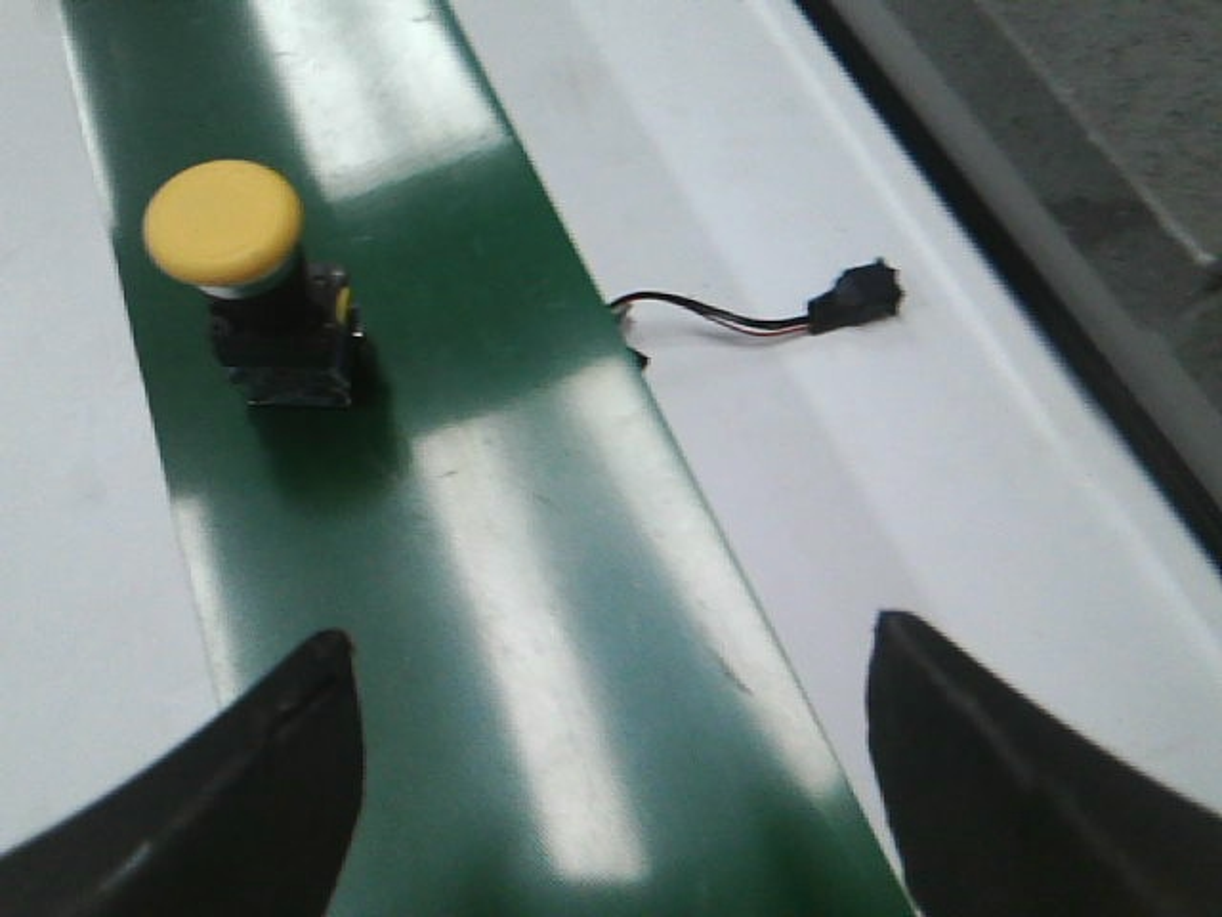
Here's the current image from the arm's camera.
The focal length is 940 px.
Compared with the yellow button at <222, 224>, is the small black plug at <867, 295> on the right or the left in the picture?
right

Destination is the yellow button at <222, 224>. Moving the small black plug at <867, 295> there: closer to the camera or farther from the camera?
closer

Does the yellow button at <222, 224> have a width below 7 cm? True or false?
true

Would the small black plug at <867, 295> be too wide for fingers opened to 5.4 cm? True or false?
false

